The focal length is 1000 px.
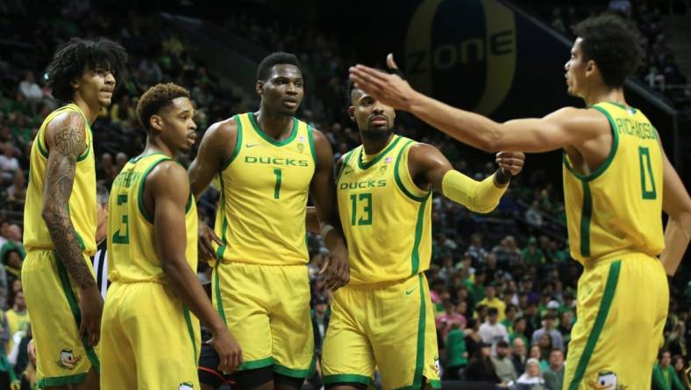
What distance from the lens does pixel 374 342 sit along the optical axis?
19.1 feet

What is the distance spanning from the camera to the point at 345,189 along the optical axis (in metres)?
6.09

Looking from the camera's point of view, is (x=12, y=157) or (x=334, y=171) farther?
(x=12, y=157)

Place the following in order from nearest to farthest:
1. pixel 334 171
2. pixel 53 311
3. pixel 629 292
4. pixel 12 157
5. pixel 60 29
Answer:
pixel 629 292, pixel 53 311, pixel 334 171, pixel 12 157, pixel 60 29

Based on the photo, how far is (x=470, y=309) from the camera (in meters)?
16.0

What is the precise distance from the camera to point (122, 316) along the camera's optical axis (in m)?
4.78

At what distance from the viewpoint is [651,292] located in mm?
4367

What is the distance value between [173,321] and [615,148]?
220 cm

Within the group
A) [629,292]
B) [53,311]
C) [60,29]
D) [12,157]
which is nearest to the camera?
[629,292]

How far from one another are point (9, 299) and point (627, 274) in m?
9.01

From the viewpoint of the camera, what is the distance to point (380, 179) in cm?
602

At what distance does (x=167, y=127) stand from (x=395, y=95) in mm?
1380

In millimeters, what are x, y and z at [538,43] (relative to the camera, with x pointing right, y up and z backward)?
(4633, 3624, -23984)

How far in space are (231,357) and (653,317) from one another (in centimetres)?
196

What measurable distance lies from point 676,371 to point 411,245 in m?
9.63

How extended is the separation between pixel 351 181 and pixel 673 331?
36.3ft

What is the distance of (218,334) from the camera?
4797 millimetres

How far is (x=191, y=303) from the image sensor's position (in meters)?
4.71

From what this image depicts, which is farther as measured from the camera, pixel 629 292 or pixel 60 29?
pixel 60 29

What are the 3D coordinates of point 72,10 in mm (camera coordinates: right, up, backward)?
(-5820, 3914, -21328)

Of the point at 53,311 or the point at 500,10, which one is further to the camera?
the point at 500,10

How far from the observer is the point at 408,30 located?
26.8m

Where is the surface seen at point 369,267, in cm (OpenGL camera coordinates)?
(14, -43, -590)
